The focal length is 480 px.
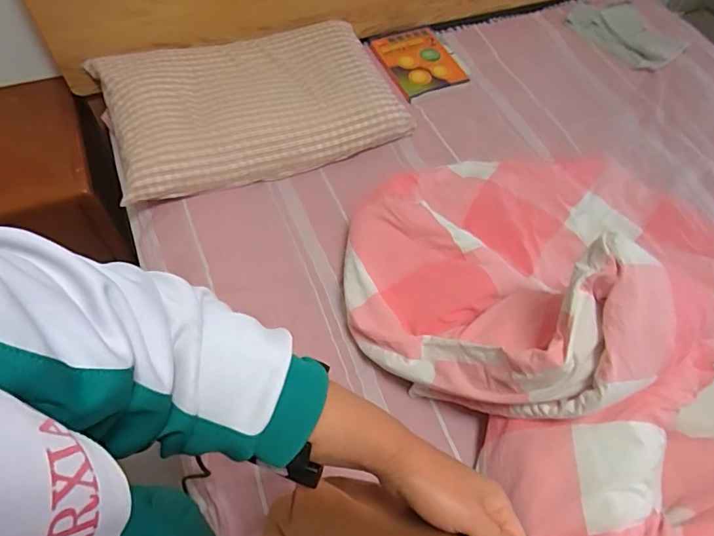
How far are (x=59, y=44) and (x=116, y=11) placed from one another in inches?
7.47

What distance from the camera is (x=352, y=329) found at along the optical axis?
0.890 m

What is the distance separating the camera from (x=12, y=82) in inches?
49.71

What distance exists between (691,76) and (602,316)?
3.886ft

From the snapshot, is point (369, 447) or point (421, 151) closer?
point (369, 447)

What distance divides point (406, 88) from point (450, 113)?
0.449ft

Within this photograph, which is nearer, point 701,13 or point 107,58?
point 107,58

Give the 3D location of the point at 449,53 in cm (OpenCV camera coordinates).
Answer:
(26.7, -61.7, 139.5)

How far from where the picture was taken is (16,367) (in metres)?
0.198

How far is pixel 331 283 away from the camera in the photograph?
3.286 feet

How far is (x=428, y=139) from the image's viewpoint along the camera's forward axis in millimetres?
1246

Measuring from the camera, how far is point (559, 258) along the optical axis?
39.21 inches

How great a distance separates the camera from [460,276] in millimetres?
893

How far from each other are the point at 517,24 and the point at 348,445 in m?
1.525

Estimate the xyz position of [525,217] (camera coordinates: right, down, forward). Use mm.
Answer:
(349, -104, 1007)

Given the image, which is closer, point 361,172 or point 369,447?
point 369,447

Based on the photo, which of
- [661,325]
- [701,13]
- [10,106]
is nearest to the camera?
[661,325]

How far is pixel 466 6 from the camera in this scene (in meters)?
1.481

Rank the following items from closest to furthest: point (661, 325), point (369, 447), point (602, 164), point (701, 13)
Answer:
point (369, 447)
point (661, 325)
point (602, 164)
point (701, 13)

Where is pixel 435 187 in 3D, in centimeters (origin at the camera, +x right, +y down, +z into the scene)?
(16.9, -17.5, 104.9)

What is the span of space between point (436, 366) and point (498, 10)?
4.272ft

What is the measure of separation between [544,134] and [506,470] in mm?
850

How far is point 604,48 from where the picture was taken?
56.34 inches
